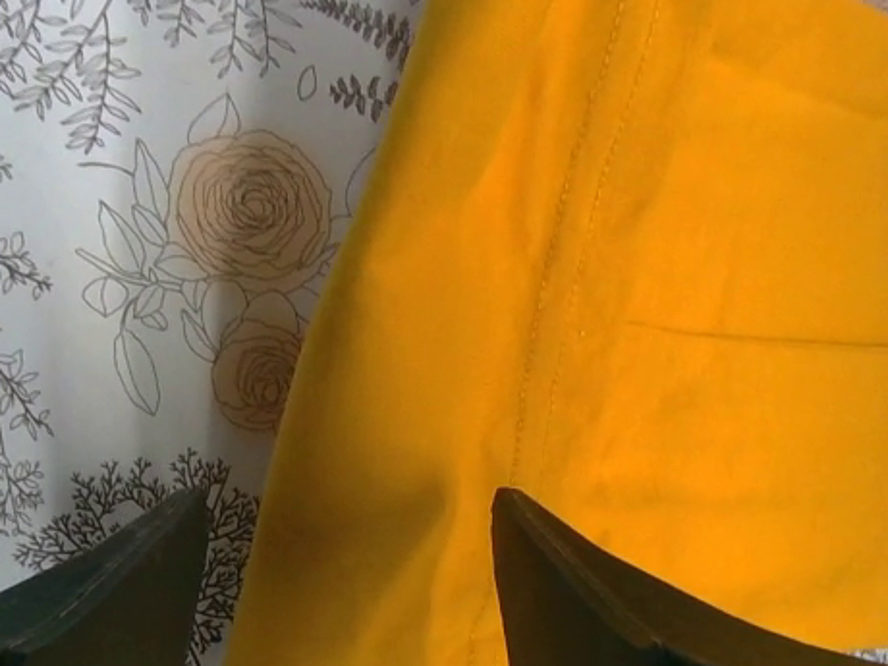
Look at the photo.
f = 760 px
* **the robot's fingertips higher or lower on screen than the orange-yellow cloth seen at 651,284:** lower
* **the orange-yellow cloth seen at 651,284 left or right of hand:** right
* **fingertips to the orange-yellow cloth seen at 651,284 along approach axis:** 9 centimeters
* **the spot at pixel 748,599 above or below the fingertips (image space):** below
